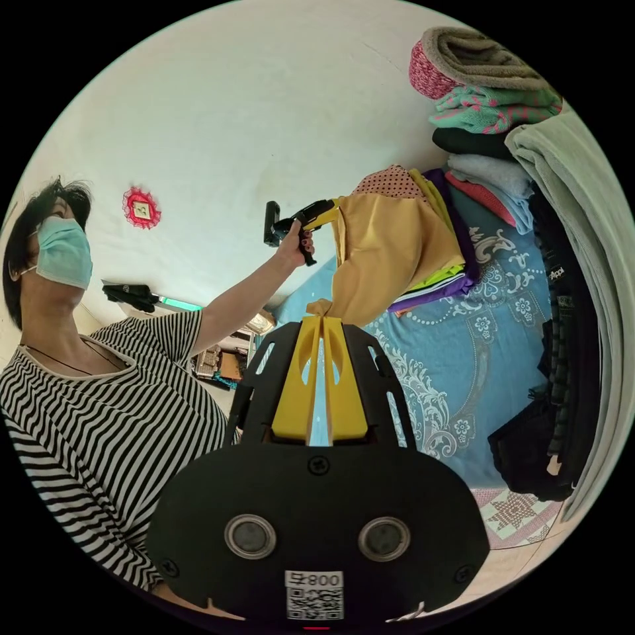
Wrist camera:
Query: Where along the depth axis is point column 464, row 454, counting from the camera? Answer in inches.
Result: 11.9 in.
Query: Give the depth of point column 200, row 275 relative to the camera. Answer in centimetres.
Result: 110.0 cm.
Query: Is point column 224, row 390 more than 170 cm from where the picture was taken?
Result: Yep.
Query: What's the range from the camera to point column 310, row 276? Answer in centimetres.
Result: 116.2 cm.
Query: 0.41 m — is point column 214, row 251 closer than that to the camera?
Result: Nope.
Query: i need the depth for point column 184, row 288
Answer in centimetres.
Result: 122.9 cm.
